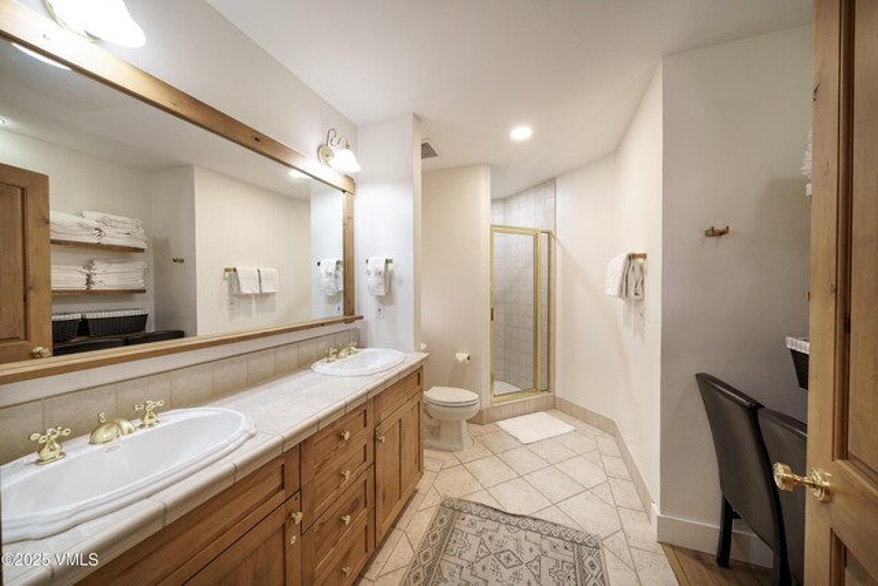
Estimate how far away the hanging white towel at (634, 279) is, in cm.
181.3
